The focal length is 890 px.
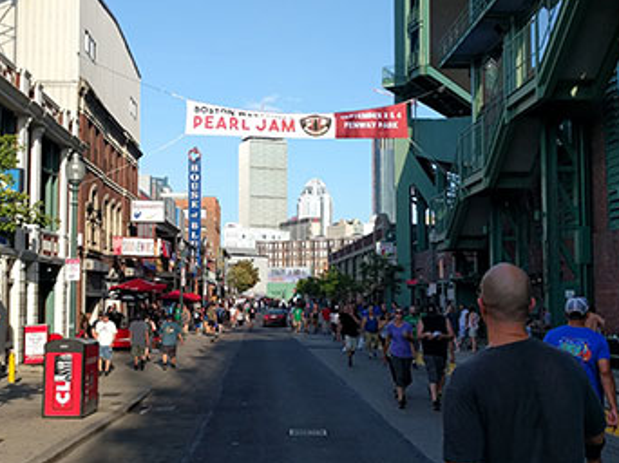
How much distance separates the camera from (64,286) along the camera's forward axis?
3156 centimetres

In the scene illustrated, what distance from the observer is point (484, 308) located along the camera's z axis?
10.4ft

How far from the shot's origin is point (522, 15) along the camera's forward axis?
103 ft

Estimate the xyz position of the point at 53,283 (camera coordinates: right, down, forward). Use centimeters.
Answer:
(-911, 183, 3138)

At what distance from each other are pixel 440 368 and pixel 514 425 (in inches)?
450

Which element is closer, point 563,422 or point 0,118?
point 563,422

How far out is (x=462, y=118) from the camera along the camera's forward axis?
1892 inches

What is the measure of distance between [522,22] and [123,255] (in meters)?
21.9

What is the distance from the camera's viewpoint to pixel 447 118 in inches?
1957

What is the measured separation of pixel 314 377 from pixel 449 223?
58.6ft

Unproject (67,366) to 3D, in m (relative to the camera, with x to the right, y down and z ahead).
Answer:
(-3.77, 2.10, 13.77)

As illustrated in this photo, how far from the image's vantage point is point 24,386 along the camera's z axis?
19277 millimetres

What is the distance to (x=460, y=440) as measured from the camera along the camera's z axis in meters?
2.90

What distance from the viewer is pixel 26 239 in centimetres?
2640

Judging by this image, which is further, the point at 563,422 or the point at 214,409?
the point at 214,409

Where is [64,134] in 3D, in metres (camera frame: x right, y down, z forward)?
(-8.61, -3.40, 30.97)

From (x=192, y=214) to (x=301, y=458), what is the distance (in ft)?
183

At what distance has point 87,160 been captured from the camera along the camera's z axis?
1417 inches

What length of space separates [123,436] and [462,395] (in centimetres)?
1031

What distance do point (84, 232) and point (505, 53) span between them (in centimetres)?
1795

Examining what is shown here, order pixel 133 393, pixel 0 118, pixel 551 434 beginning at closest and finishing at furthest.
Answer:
pixel 551 434
pixel 133 393
pixel 0 118

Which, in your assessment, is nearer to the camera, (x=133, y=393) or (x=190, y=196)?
(x=133, y=393)

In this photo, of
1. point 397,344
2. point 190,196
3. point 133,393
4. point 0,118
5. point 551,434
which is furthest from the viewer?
point 190,196
